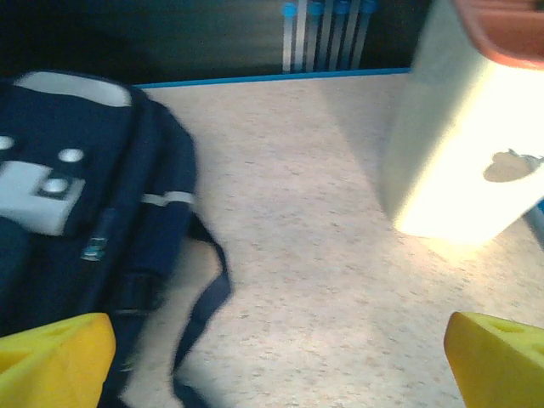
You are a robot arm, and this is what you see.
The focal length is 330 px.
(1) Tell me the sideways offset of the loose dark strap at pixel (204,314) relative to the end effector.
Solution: left by 6.2 centimeters
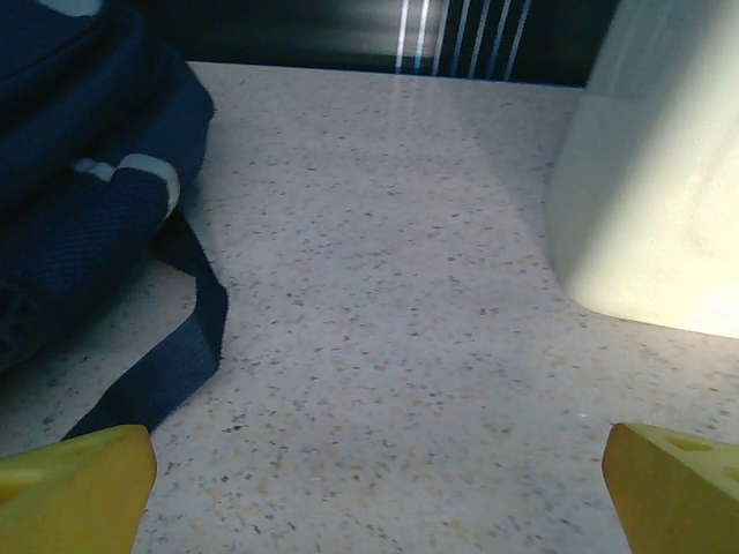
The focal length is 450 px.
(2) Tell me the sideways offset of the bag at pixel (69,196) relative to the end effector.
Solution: left by 12.8 centimeters
